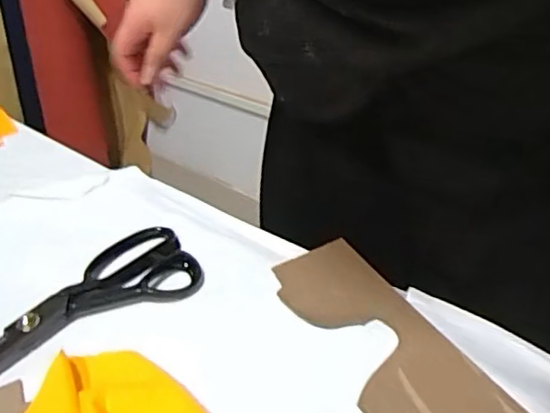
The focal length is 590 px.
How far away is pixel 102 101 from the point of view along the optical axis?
1.786m

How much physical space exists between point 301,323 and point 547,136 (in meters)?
0.202

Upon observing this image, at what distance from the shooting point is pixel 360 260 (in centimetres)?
46.8

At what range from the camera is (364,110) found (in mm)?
419

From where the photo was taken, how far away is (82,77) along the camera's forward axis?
5.657 ft

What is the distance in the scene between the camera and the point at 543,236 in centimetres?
41.3

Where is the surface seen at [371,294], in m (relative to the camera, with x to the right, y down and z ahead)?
(0.068, 0.063, 0.445)

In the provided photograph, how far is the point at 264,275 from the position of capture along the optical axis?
0.468 metres

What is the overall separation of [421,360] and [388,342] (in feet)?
0.077

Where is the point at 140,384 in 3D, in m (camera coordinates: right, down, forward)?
(-0.085, 0.111, 0.376)

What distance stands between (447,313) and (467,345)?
0.027 m

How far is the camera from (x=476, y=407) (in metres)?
0.376

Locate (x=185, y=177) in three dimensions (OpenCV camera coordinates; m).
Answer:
(-0.273, -0.092, 1.754)

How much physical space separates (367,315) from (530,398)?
0.111 meters

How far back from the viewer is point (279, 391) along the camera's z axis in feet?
1.261

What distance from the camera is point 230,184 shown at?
1711 millimetres
